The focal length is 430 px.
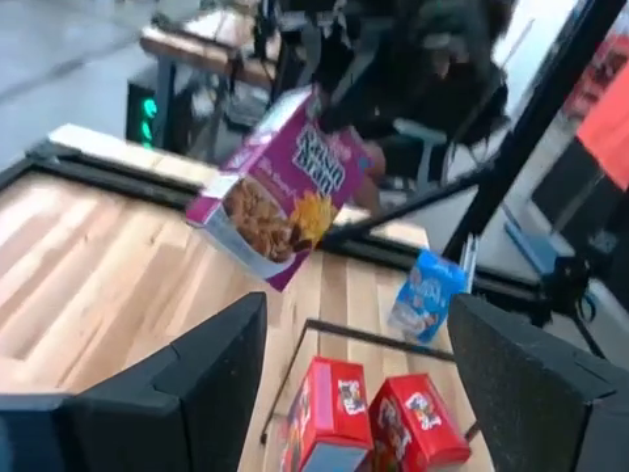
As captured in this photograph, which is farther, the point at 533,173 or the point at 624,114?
the point at 533,173

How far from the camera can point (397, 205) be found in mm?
717

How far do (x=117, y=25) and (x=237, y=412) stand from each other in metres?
5.298

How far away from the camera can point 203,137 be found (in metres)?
2.593

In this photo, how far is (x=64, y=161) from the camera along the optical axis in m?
0.724

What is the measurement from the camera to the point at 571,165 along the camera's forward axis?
3253 millimetres

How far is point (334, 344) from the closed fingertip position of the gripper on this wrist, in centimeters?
49.9

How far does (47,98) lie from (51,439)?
338.3 cm

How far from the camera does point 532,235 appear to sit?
3147mm

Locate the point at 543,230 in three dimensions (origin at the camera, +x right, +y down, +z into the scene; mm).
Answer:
(1797, -46, 3281)

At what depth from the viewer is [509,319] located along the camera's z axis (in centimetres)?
8.7

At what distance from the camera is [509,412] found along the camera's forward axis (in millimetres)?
78

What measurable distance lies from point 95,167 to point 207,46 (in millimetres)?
1090

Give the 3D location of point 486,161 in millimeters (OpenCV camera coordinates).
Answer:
(268, -115, 653)

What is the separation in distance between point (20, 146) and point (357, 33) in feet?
8.445

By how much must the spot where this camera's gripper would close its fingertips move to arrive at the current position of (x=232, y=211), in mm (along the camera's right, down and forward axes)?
(-63, -35, 152)

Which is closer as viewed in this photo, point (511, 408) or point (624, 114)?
point (511, 408)

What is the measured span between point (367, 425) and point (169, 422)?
0.283 metres

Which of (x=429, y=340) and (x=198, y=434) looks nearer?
(x=198, y=434)

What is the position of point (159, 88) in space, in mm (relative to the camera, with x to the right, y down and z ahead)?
(-614, -583, 1694)

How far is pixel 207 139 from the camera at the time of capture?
8.758 feet

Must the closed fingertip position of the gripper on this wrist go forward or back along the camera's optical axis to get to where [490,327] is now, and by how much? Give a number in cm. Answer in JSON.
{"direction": "back", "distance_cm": 2.5}

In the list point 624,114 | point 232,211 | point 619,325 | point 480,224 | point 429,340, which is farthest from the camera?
point 624,114

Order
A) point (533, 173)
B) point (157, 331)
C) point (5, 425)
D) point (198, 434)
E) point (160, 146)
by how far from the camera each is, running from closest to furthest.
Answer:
point (5, 425) → point (198, 434) → point (157, 331) → point (160, 146) → point (533, 173)

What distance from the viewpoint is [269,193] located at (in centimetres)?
27.2

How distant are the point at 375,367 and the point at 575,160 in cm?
338.9

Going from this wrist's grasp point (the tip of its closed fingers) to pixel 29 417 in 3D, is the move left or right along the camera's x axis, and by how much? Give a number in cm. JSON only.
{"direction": "left", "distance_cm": 3.6}
